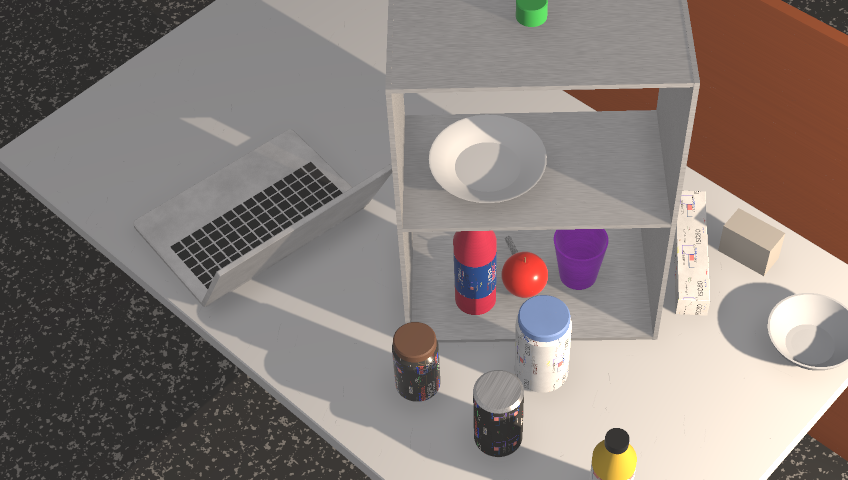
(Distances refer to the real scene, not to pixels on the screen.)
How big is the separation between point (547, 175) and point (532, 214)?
70 millimetres

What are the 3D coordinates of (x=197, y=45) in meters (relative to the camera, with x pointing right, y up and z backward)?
(-0.390, 0.335, -2.391)

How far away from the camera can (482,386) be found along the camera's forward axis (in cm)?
180.1

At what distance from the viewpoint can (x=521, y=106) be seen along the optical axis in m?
2.27

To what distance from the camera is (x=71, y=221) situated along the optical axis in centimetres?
216.5

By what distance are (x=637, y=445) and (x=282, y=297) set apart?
562 mm

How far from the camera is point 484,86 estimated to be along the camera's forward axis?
1.58m

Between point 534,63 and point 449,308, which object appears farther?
point 449,308

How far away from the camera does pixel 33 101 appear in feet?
10.94

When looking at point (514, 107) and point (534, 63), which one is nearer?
point (534, 63)

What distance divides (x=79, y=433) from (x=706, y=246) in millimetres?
1368

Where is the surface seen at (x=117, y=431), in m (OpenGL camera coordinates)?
(-0.608, -0.380, -2.758)

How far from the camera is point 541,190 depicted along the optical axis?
1.82 m

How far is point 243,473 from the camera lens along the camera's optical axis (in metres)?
2.69

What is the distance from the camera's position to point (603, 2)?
1.66 metres

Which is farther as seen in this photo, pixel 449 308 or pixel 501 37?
pixel 449 308

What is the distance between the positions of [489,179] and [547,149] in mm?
96
